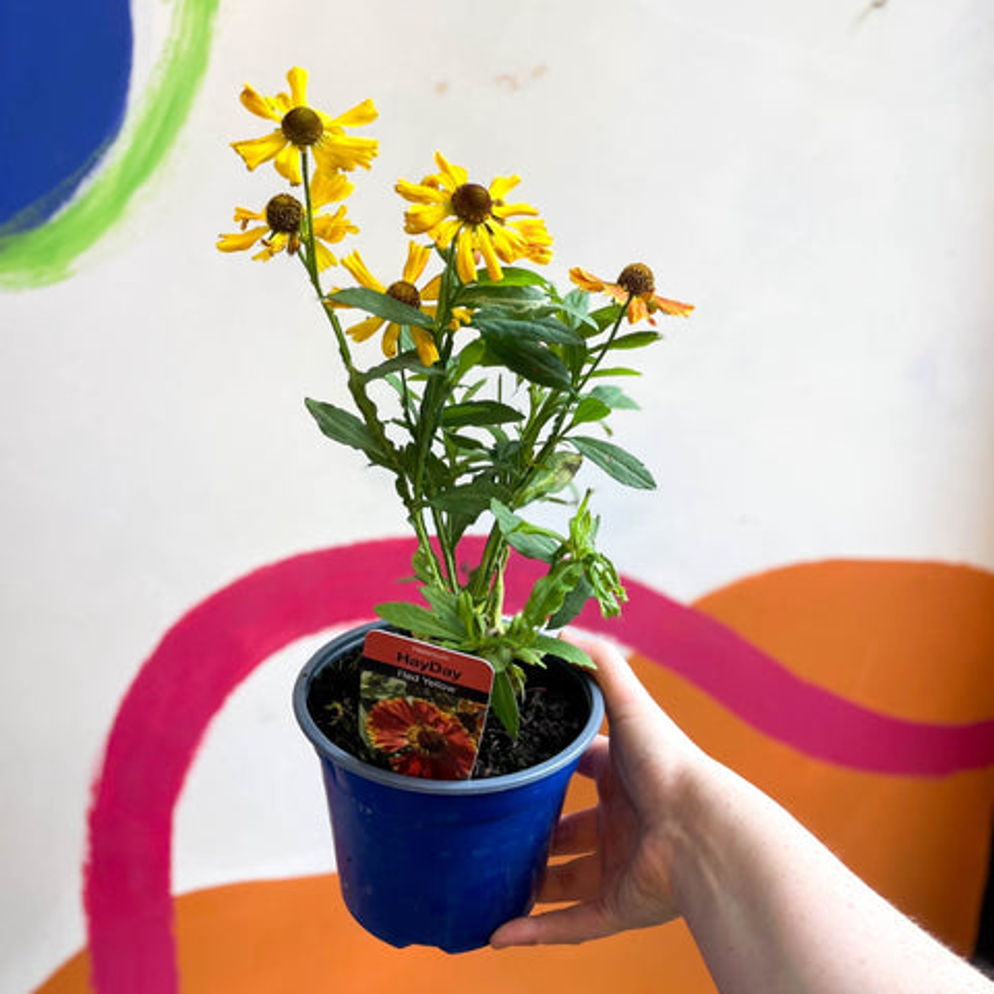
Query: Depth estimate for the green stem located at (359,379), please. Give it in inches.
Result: Close to 20.9in.
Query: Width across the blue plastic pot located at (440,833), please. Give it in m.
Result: Approximately 0.123m.
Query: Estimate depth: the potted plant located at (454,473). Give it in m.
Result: The potted plant located at (454,473) sits about 0.567m away.
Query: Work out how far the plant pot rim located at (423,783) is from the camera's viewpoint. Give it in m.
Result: The camera is 0.537m from the plant pot rim located at (423,783).
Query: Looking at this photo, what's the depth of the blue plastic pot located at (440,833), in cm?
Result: 55.9cm.
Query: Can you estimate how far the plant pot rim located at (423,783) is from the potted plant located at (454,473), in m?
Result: Looks like 0.130m.
